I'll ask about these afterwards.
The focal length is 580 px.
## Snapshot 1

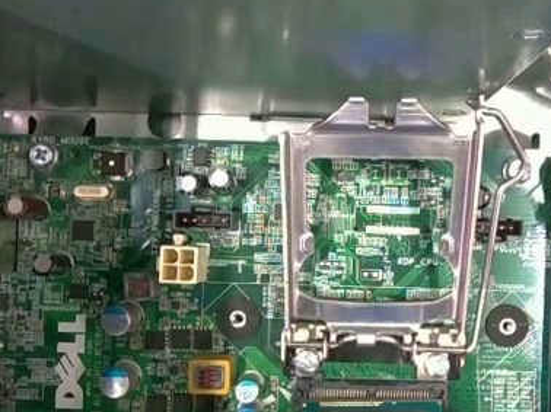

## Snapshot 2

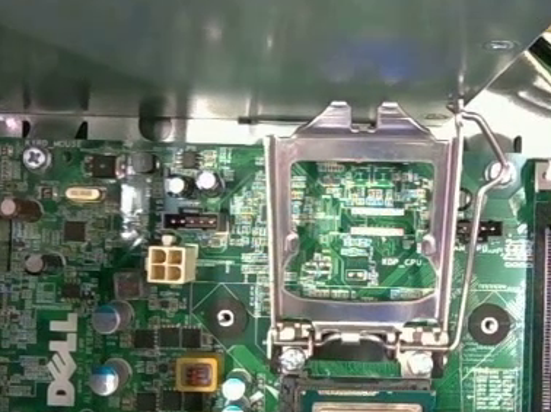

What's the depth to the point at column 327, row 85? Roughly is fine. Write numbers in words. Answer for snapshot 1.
Thirteen centimetres.
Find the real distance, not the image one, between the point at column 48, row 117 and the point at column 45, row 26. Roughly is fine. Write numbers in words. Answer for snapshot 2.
Eight centimetres.
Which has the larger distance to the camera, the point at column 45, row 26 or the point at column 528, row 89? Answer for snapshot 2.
The point at column 528, row 89.
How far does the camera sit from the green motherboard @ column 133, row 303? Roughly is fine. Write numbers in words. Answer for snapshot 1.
Sixteen centimetres.
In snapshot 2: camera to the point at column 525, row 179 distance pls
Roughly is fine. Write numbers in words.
Sixteen centimetres.
